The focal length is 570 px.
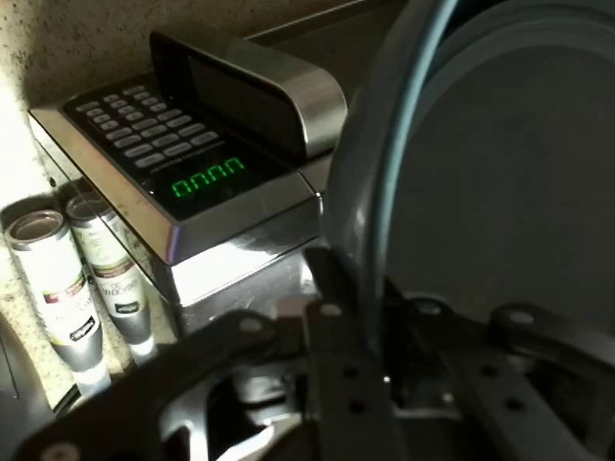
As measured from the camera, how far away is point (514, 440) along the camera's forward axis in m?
0.08

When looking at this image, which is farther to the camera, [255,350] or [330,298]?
[330,298]

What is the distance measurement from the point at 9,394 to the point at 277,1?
42.0 centimetres

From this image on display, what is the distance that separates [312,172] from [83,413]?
234 millimetres

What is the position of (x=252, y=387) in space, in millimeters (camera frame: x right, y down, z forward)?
(-12, 33, 119)

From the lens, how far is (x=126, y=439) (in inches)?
3.37

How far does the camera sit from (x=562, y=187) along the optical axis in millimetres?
231

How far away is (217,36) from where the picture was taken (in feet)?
1.29

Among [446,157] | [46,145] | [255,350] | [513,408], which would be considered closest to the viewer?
[513,408]

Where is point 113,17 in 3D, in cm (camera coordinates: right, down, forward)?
(-16.1, -17.8, 46.3)

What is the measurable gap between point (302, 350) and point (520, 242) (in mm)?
139

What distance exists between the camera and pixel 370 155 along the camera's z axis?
0.14 m

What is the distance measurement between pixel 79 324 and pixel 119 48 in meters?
0.25

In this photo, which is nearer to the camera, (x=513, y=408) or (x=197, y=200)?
(x=513, y=408)

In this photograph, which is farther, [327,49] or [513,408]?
[327,49]

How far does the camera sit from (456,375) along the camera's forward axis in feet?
0.33

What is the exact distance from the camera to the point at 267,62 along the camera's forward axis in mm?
342

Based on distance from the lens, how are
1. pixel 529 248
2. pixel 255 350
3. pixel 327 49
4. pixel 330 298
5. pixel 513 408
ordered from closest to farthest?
pixel 513 408, pixel 255 350, pixel 330 298, pixel 529 248, pixel 327 49

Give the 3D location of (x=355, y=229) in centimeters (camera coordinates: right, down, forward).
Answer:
(1.1, 0.0, 14.1)

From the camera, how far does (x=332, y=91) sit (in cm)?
31.9

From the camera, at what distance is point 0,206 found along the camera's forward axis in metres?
0.47

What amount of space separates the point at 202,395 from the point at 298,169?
22.2 centimetres

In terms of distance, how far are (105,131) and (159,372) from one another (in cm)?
30.3
